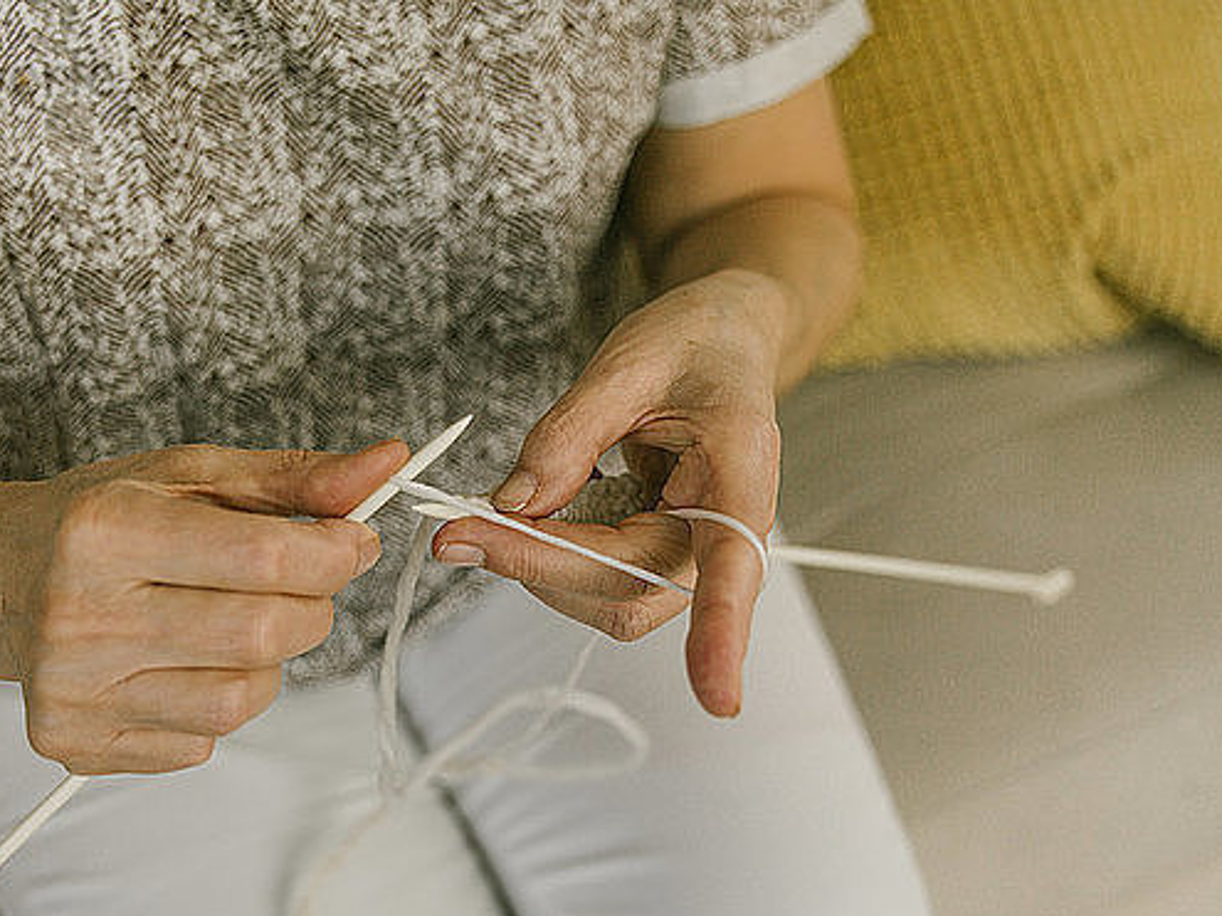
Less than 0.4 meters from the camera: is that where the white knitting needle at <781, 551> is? nope
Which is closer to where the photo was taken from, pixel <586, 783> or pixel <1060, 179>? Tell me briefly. From the camera's viewpoint, the closer of pixel <586, 783> and pixel <1060, 179> is pixel <586, 783>.
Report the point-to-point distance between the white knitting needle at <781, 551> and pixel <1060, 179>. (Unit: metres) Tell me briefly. The real-world distance between the white knitting needle at <781, 551> and pixel <1060, 179> is approximately 0.407 meters.
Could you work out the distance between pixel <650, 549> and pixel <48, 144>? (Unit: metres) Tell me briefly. The straight-line distance between pixel <650, 549> and pixel <48, 144> is 0.257 meters.
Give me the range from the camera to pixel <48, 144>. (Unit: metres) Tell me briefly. From where the picture was taken, pixel <48, 144> is about 0.790 meters away.
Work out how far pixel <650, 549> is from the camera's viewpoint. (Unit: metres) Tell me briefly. The estimated depth of pixel <650, 549> from the camera is 0.770 meters.
